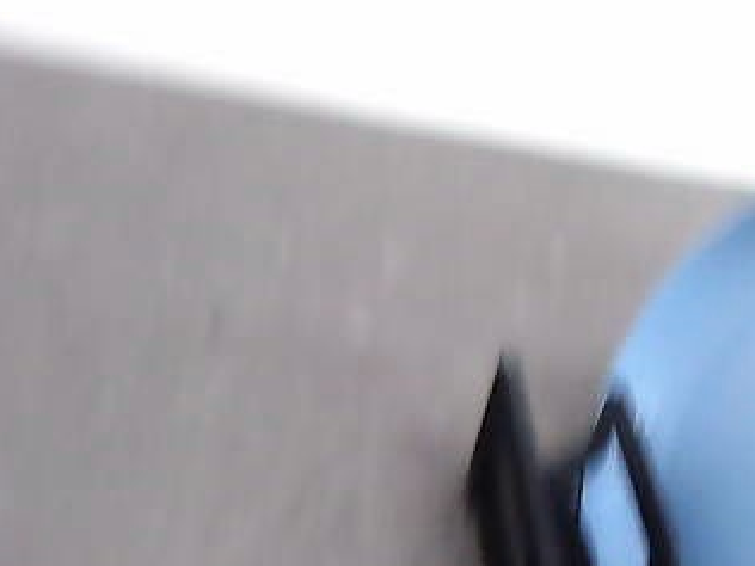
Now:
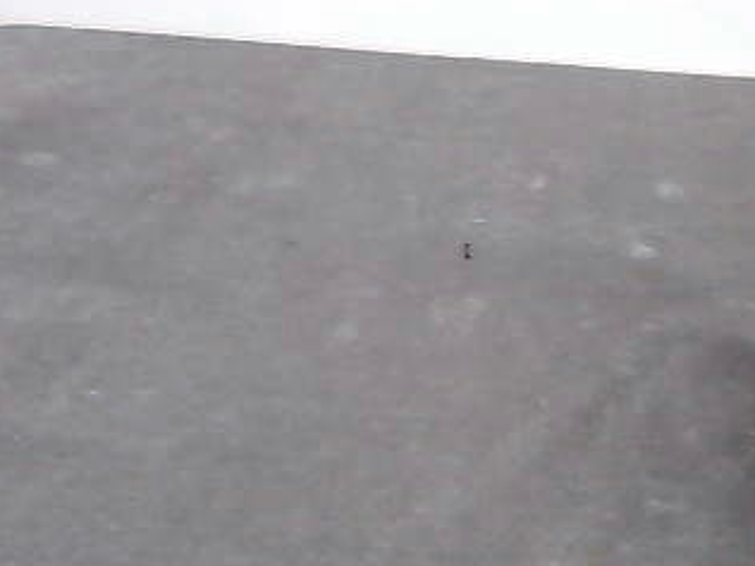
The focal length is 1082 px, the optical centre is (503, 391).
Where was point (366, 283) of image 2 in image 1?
[129, 350]
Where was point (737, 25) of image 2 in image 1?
[469, 89]
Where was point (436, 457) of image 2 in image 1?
[178, 522]
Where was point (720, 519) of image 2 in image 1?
out of view
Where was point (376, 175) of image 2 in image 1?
[142, 231]
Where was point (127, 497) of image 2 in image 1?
out of view
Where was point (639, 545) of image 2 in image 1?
out of view
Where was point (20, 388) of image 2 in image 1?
out of view
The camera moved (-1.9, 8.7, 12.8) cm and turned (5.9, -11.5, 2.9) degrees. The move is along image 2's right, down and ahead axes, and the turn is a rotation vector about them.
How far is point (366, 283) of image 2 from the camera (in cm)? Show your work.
In image 1: (129, 350)
Lens distortion: small
With the camera's turn undone = (129, 350) rotated by (-5.9, 11.5, -2.9) degrees = (360, 474)
Shift in y = 474 - 283 = 191 px
Pixels from centre = 474 - 391 = 83 px
Depth = (focal length * move down - pixels from centre * move ahead) / shift = (1082 * 8.7 - 83 * 12.8) / 191 = (9413.4 - 1062.4) / 191 = 8351 / 191 = 43.7 cm
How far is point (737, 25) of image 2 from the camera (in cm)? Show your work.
In image 1: (469, 89)
Lens distortion: small
With the camera's turn undone = (469, 89) rotated by (-5.9, 11.5, -2.9) degrees = (674, 200)
Shift in y = 200 - 25 = 175 px
Pixels from centre = 200 - 391 = -191 px
Depth = (focal length * move down - pixels from centre * move ahead) / shift = (1082 * 8.7 - (-191) * 12.8) / 175 = (9413.4 - (-2444.8)) / 175 = 11858.2 / 175 = 67.8 cm
